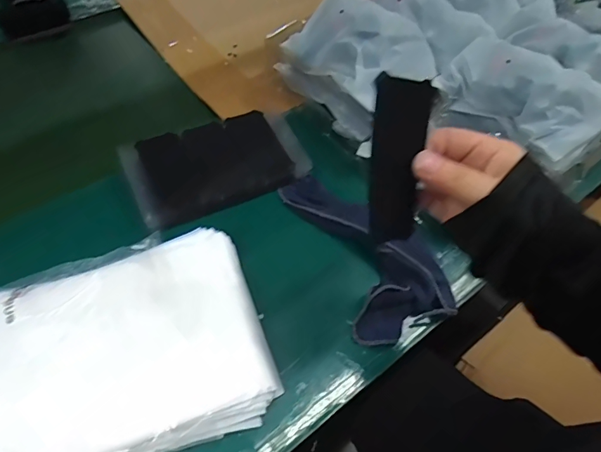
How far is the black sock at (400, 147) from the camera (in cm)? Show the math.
Opposite edges: (407, 79), (396, 239)
Real size ≈ 9.7 cm
Apparent size = √((407 − 396)² + (239 − 79)²) = 160 px
Focal length ≈ 420 px
Depth = focal length × real size ÷ apparent size = 420 × 9.7 ÷ 160 = 25.5 cm
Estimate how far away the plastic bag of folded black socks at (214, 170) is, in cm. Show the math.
Opposite edges: (133, 194), (297, 138)
Real size ≈ 19.6 cm
Apparent size = √((297 − 133)² + (194 − 138)²) = 173 px
Depth = focal length × real size ÷ apparent size = 420 × 19.6 ÷ 173 = 47.6 cm
